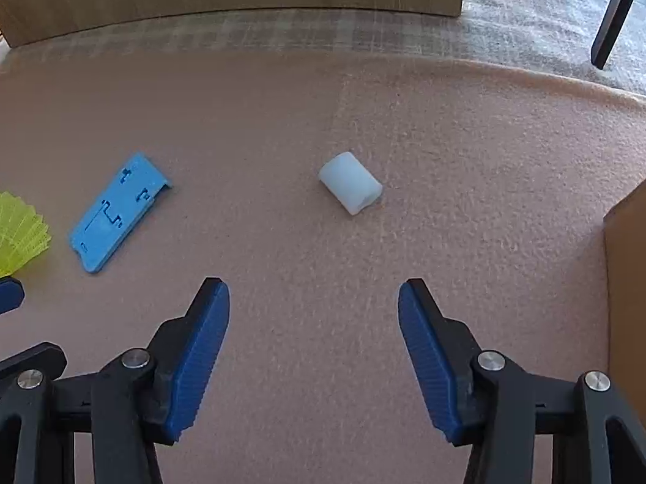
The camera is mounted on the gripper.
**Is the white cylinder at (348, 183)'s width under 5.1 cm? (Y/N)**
Y

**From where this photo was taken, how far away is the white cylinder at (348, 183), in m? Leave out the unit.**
0.19

